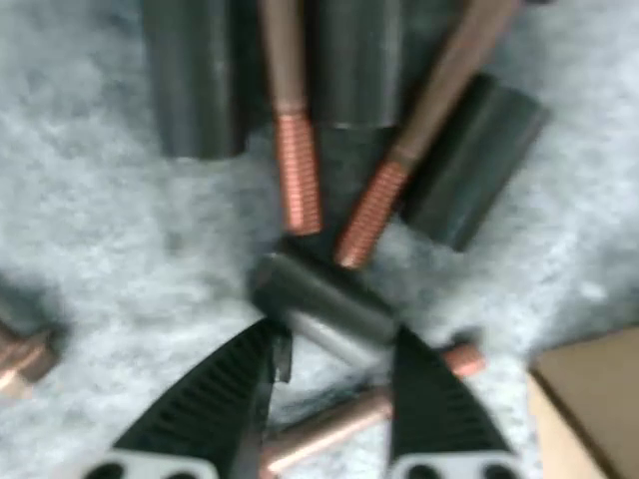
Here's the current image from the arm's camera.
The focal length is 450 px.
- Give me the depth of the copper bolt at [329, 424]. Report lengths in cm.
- 14.0 cm.
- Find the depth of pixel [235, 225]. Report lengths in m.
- 0.114 m.
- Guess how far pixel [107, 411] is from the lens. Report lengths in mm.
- 137 mm.
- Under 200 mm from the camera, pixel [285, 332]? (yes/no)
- Yes.
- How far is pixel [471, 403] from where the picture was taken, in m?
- 0.098 m.
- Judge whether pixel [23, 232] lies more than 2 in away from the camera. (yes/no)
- Yes.
